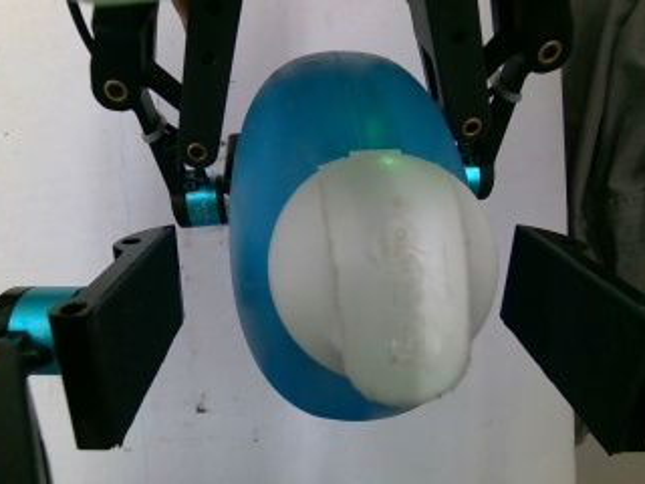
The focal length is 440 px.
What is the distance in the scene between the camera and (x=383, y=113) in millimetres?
96

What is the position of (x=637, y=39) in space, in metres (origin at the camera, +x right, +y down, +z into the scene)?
(0.225, -0.145, 0.320)

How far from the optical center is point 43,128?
0.936ft

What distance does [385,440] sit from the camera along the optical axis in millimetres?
302

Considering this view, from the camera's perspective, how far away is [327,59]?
0.089 metres

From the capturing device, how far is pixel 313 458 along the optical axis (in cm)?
30.0

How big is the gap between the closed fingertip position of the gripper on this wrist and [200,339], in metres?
0.209

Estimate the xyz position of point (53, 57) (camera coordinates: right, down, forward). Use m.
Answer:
(-0.181, -0.124, 0.285)

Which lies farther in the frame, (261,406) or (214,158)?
(261,406)

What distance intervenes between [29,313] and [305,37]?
0.268 metres

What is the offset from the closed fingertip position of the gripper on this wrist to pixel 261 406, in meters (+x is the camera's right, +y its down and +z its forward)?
(-0.047, 0.105, 0.183)

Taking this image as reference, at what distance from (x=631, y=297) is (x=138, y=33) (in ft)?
0.368

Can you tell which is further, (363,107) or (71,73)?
(71,73)

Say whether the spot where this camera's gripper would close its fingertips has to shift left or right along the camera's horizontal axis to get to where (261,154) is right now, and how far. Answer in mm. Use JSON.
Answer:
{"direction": "left", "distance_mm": 19}

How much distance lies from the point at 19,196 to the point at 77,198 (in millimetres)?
40

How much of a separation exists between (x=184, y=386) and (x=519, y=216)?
0.841 ft

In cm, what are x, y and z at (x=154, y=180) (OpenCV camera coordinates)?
(-11.3, -4.1, 29.0)

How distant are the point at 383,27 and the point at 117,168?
0.203 metres

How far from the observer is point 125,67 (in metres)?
0.102

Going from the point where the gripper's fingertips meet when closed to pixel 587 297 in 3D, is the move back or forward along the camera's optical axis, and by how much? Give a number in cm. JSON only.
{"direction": "back", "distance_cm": 3.2}

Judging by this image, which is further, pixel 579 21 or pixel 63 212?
pixel 579 21

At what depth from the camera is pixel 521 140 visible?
0.997 feet

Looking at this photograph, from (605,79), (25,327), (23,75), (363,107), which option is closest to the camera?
(25,327)

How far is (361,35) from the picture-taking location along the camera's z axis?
296 mm

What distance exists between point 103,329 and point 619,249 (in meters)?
0.367

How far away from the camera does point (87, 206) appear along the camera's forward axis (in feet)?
0.945

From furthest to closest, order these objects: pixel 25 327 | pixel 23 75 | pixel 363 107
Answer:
1. pixel 23 75
2. pixel 363 107
3. pixel 25 327
